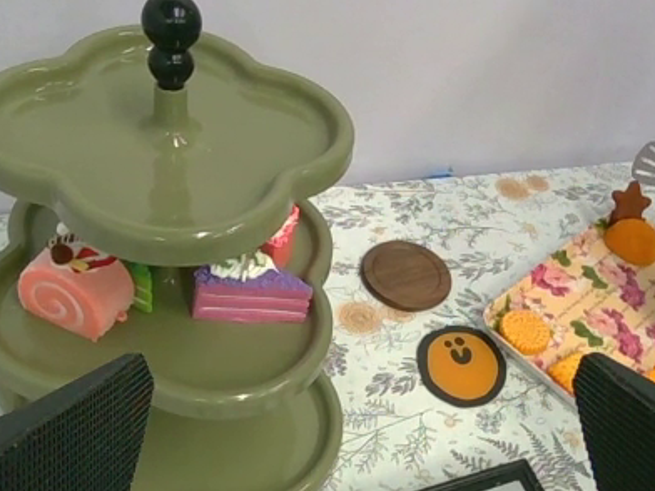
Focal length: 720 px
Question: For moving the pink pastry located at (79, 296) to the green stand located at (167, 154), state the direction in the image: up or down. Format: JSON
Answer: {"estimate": "up"}

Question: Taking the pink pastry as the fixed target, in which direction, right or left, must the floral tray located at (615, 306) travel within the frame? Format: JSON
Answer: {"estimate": "left"}

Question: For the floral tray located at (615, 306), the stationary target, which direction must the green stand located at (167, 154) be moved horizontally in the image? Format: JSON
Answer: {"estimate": "right"}

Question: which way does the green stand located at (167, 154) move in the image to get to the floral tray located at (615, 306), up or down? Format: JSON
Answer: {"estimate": "down"}

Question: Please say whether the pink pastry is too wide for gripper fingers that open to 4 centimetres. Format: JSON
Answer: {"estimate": true}

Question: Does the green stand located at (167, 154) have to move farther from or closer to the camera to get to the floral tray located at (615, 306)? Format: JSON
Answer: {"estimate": "farther"}

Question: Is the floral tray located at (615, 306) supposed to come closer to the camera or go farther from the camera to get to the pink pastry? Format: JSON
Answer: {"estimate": "closer"}

